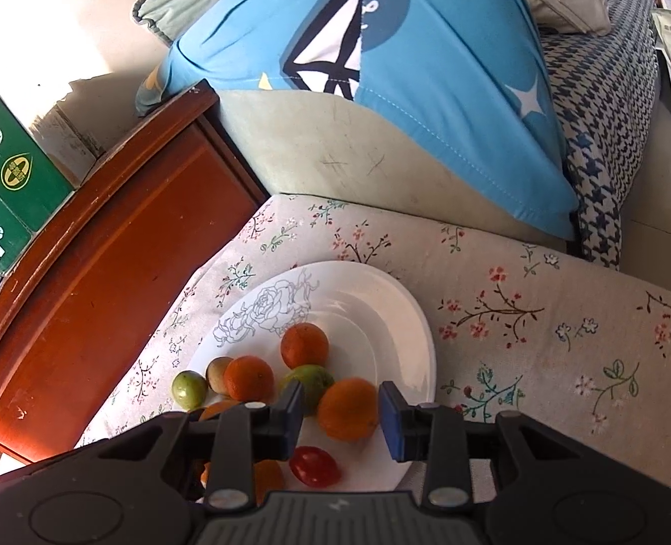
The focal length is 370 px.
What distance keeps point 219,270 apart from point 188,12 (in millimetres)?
438

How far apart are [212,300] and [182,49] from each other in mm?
259

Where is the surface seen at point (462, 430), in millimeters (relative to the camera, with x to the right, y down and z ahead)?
(30, 37, 79)

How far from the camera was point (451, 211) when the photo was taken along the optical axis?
0.242 m

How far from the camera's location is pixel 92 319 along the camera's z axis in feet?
1.076

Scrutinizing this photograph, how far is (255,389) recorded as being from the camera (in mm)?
221

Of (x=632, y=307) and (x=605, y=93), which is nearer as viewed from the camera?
(x=632, y=307)

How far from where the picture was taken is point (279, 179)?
391 millimetres

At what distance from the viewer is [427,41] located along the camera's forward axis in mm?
151

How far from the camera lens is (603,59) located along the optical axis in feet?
0.988

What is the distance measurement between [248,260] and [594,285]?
11.60 inches

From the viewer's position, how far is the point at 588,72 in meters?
0.275

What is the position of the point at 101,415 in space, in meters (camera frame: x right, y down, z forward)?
(-0.252, 0.149, 0.322)

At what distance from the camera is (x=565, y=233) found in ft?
0.718

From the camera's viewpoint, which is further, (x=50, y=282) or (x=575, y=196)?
(x=50, y=282)

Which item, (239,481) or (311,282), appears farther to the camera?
(311,282)

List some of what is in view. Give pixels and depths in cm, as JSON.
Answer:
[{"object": "red cherry tomato", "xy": [315, 465], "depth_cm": 16.9}, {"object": "plate", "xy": [383, 315], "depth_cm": 22.3}, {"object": "orange", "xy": [348, 407], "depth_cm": 17.4}]

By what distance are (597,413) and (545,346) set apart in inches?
1.81
